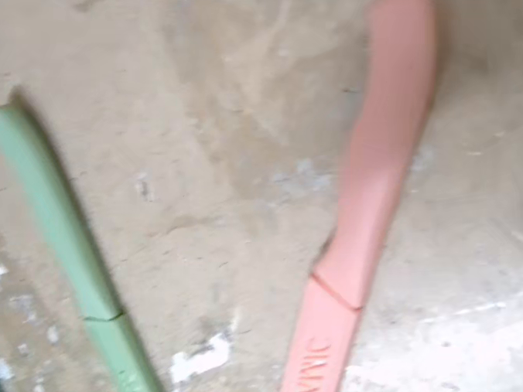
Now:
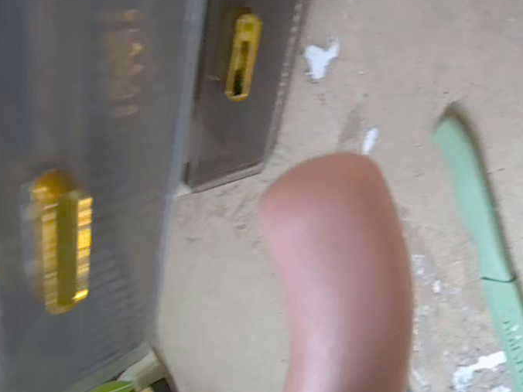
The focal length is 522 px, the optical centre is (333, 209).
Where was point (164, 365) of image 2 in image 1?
out of view
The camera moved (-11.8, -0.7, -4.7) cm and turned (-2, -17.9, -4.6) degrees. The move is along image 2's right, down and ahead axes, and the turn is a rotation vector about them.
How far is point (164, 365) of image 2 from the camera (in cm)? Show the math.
Match in image 1: out of view, so can't triangulate
Estimated depth ≈ 64.6 cm
